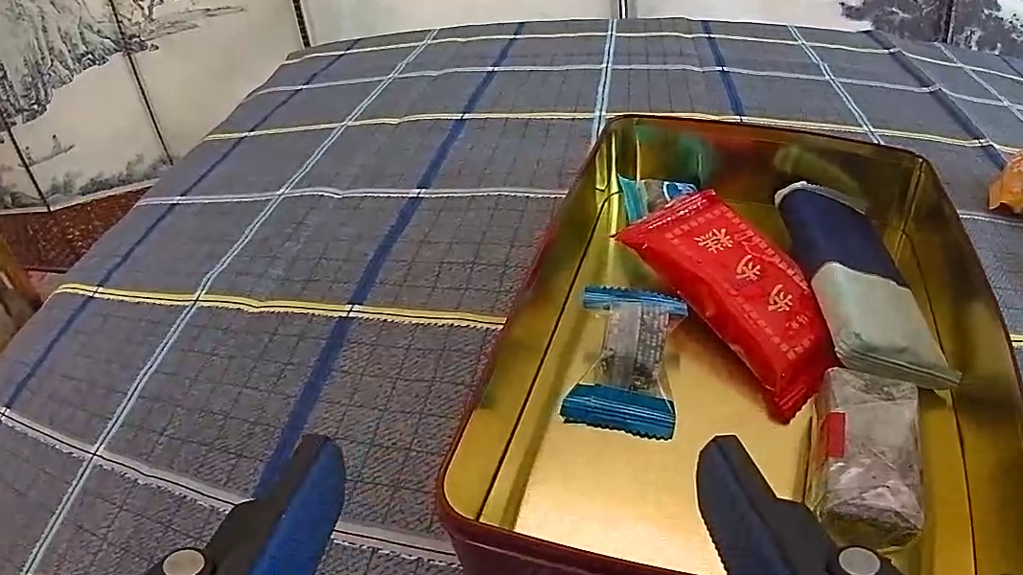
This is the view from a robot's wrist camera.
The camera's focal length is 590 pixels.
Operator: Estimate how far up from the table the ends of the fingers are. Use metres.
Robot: 0.070
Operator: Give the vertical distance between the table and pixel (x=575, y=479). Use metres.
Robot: 0.000
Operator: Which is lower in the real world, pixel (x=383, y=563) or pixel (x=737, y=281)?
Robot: pixel (x=383, y=563)
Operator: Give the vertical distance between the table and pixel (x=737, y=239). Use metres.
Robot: 0.024
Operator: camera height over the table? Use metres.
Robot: 0.181
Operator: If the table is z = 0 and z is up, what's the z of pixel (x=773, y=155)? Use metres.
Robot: 0.035
